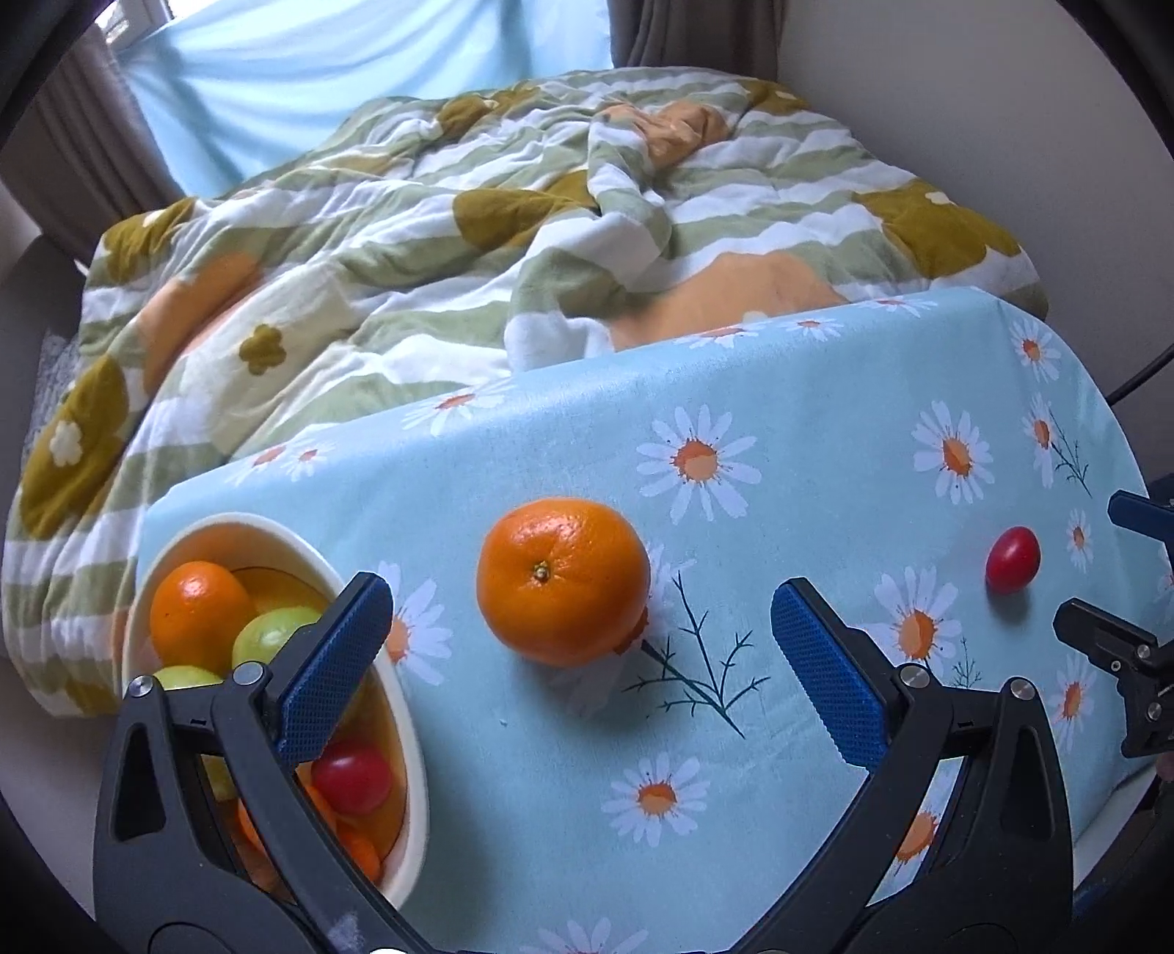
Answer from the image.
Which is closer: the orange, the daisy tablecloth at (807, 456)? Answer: the orange
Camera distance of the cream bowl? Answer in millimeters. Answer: approx. 117 millimeters
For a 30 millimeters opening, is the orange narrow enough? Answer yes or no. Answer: no
